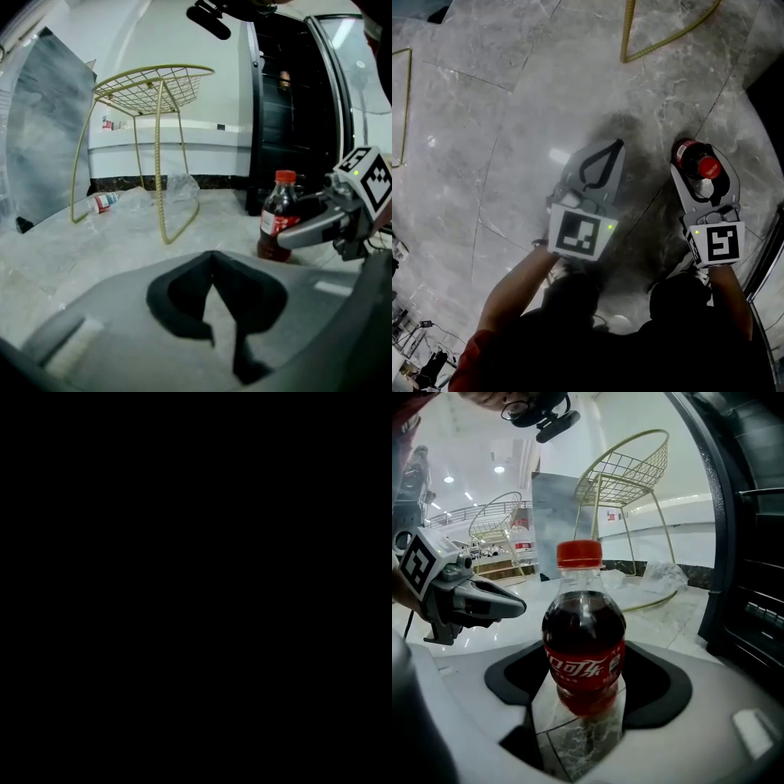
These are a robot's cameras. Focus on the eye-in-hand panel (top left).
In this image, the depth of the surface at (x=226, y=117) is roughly 75.9 centimeters.
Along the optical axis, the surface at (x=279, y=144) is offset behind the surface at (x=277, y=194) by 25.9 centimeters.
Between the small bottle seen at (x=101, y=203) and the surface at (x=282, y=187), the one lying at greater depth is the small bottle seen at (x=101, y=203).
